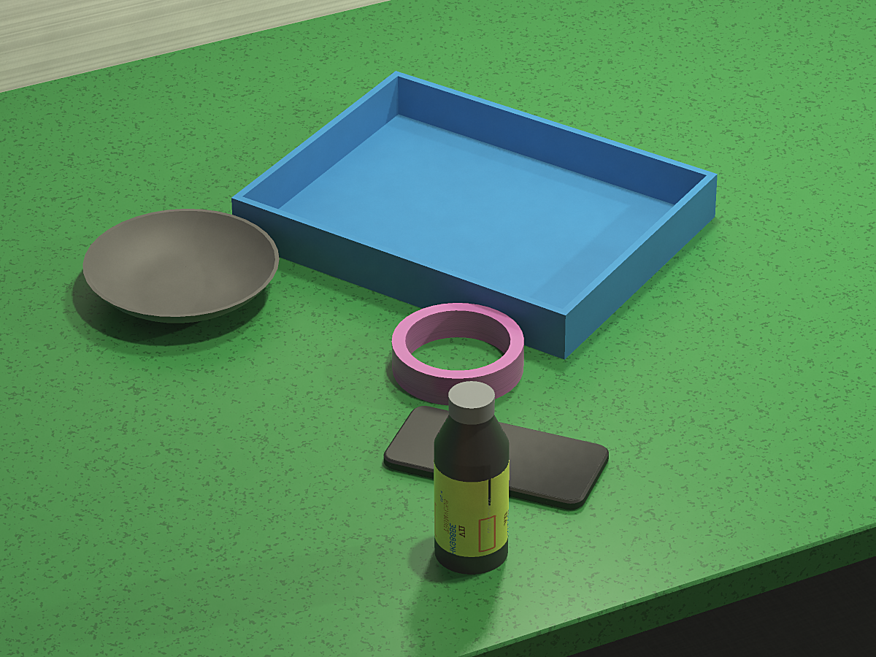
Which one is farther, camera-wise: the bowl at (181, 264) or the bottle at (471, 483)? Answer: Comparing the bowl at (181, 264) with the bottle at (471, 483), the object at greater depth is the bowl.
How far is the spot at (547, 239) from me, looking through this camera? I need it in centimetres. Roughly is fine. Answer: From the look of it, the spot at (547, 239) is 243 centimetres from the camera.
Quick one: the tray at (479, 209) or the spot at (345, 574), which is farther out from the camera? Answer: Between the tray at (479, 209) and the spot at (345, 574), the one that lies farther from the camera is the tray at (479, 209).
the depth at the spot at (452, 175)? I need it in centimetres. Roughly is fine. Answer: The depth of the spot at (452, 175) is 251 centimetres.
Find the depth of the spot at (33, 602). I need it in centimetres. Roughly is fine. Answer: The photo places the spot at (33, 602) at a depth of 208 centimetres.
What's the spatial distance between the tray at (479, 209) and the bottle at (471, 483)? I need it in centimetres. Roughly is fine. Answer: Measured in 3D, the distance from the tray at (479, 209) to the bottle at (471, 483) is 45 centimetres.
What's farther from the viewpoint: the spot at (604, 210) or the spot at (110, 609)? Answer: Of the spot at (604, 210) and the spot at (110, 609), the camera is farther from the spot at (604, 210).
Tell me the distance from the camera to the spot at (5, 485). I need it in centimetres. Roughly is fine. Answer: Relative to the camera, the spot at (5, 485) sits at a depth of 218 centimetres.
